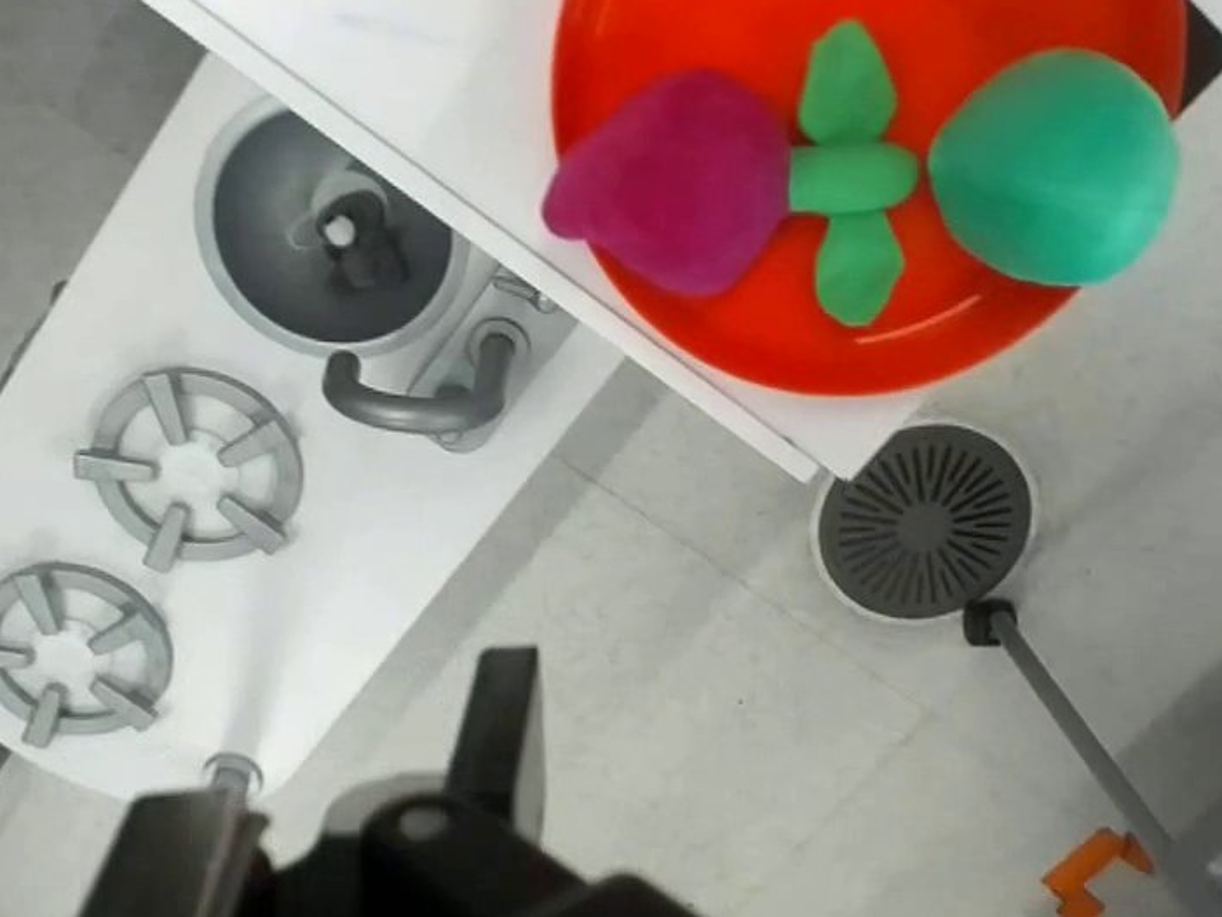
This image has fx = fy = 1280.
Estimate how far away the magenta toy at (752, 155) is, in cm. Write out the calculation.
Actual size ≈ 9.8 cm
Endpoints: (597, 128), (915, 185)
Size in pixels = √((915 − 597)² + (185 − 128)²) = 323 px
Distance = focal length × actual size ÷ size in pixels = 1280 × 9.8 ÷ 323 = 38.8 cm
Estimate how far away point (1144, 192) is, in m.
0.34
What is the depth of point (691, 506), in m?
1.34
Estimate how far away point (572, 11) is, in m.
0.36
